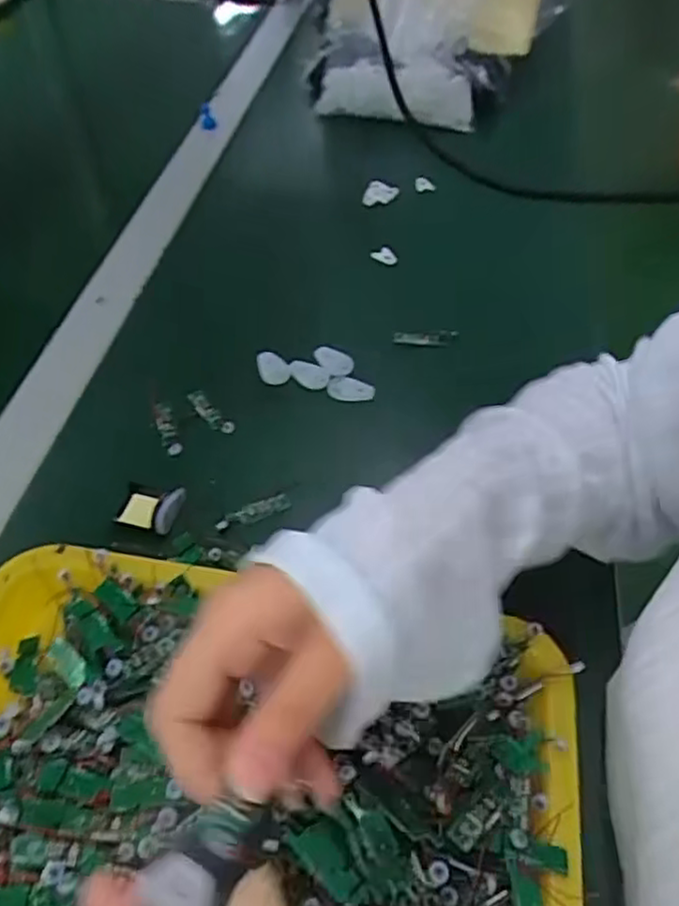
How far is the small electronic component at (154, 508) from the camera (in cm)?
46.0
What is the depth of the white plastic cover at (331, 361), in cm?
55.9
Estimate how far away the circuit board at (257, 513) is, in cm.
46.4
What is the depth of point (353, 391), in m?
0.535
